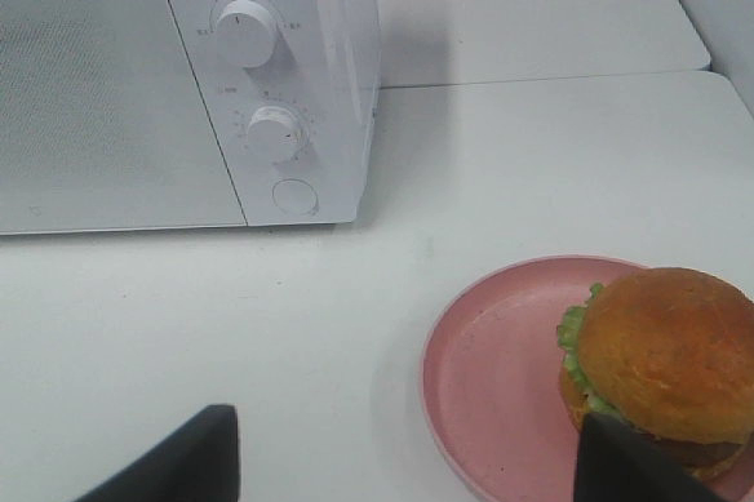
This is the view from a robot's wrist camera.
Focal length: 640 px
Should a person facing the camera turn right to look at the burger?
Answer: no
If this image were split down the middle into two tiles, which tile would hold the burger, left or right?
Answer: right
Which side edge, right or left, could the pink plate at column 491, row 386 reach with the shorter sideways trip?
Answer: right
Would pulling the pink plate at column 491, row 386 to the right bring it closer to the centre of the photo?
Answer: no
